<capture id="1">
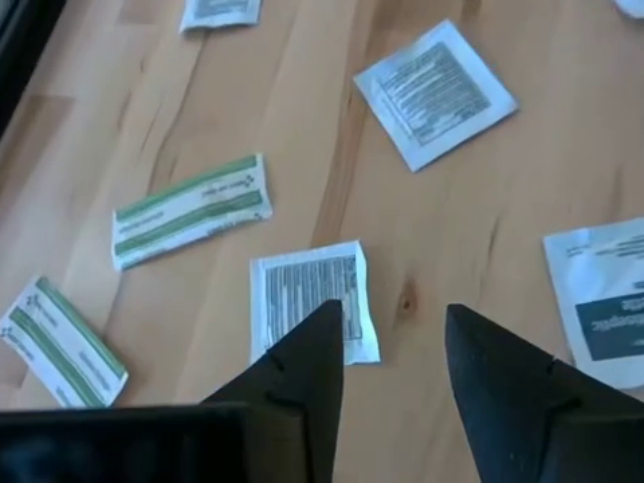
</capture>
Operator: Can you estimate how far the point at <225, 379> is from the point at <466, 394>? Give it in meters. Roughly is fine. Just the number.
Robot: 0.12
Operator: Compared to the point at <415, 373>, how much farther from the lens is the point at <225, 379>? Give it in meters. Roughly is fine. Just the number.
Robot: 0.03
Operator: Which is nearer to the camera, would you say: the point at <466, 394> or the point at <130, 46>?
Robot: point at <466, 394>
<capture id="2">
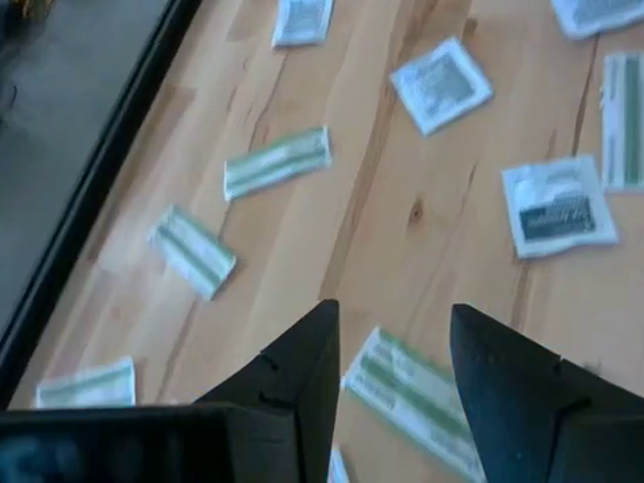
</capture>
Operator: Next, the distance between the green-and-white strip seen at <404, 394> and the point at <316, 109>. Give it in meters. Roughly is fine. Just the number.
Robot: 0.21
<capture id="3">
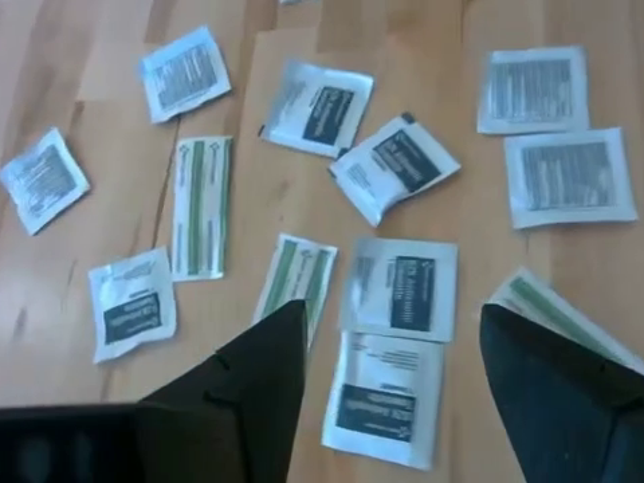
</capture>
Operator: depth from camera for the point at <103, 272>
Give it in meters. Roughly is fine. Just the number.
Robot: 0.27
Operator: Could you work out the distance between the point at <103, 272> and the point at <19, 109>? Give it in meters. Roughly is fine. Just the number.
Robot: 0.15
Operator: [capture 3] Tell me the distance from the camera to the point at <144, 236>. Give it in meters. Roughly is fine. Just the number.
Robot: 0.27
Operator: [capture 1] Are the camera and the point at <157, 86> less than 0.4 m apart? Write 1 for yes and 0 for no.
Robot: 1
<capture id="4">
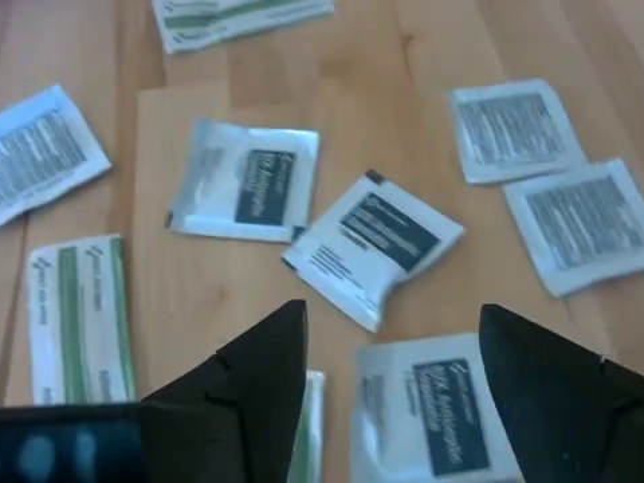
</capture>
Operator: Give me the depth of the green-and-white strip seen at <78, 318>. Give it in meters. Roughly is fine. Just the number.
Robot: 0.17
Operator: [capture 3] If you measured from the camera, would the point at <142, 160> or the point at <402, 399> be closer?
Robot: point at <402, 399>
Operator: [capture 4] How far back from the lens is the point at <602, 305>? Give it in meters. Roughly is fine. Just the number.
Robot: 0.16
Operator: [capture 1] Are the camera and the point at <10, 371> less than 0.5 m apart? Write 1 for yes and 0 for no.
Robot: 1
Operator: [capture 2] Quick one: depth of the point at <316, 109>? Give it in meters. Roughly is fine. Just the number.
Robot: 0.33
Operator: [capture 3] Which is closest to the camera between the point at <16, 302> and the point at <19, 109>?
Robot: point at <16, 302>
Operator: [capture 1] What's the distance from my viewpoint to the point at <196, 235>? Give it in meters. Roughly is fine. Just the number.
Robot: 0.21
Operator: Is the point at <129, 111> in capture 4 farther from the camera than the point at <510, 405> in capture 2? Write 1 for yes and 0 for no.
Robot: 1
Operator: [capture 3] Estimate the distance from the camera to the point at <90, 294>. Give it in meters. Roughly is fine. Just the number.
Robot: 0.27
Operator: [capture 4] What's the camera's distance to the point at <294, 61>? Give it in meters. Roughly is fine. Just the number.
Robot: 0.22
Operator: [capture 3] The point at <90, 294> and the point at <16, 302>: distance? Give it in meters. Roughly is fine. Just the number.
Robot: 0.05
